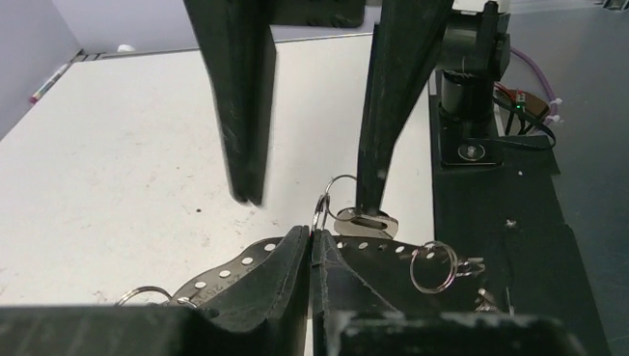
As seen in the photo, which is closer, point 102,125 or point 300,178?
point 300,178

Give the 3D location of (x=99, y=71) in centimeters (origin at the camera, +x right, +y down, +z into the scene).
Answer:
(-41.3, -20.4, 81.7)

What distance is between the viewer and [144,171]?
586mm

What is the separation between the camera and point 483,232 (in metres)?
0.417

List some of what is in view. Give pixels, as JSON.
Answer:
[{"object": "small split ring", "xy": [323, 210]}]

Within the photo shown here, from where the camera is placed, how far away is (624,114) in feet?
1.626

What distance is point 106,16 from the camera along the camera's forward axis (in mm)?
864

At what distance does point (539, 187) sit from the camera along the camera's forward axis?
44.1 cm

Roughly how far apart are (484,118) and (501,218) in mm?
147

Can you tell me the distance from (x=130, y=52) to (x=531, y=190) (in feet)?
2.663

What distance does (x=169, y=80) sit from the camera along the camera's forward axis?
0.746m

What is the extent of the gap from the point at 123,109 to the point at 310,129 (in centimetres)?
34.2

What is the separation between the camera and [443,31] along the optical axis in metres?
0.118

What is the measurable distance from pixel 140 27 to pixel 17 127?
0.303m

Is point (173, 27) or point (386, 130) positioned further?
point (173, 27)

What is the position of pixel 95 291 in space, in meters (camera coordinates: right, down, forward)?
(-0.240, 0.125, 0.459)

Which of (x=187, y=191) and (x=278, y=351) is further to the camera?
(x=187, y=191)

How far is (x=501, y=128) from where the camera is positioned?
515mm
